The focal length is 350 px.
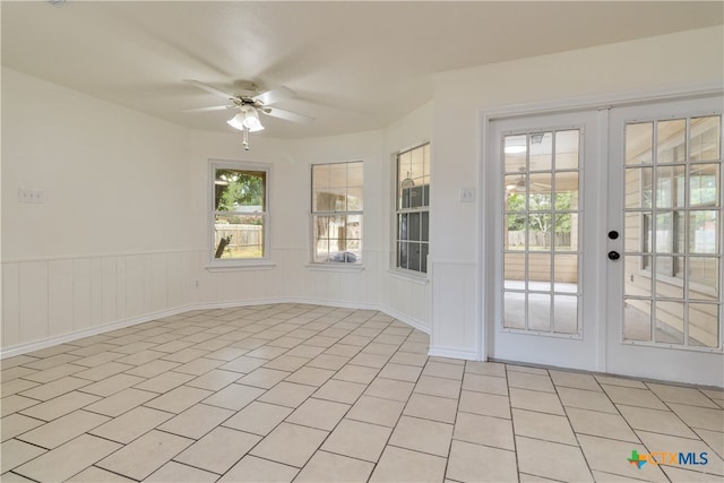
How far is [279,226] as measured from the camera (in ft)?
17.7

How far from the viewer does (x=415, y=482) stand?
155cm

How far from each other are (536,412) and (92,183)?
4.57m

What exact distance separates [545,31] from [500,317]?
223 centimetres

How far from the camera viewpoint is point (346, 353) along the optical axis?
3211 millimetres

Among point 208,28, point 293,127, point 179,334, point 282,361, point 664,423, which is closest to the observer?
point 664,423

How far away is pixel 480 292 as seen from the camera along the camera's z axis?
3023mm

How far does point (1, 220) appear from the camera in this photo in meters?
3.03

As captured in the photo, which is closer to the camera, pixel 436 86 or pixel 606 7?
pixel 606 7

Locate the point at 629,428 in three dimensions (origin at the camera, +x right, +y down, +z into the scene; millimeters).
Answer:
(1526, 1065, 1999)

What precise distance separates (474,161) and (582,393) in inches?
76.1

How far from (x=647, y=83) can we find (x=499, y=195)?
4.20ft

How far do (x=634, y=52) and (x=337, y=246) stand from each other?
389 cm

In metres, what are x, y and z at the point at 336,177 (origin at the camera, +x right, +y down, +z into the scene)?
(-0.38, -0.97, 5.29)

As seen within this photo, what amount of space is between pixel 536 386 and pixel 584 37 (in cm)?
257

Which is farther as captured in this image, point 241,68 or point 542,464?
point 241,68

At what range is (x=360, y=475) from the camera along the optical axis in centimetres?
159

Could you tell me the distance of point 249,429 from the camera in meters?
1.97

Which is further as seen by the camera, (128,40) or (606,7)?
(128,40)

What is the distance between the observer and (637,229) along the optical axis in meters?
2.71

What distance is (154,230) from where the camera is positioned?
444cm

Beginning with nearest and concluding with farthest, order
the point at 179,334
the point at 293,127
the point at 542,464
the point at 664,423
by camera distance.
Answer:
the point at 542,464 → the point at 664,423 → the point at 179,334 → the point at 293,127

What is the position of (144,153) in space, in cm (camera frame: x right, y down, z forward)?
(-266, -108, 429)
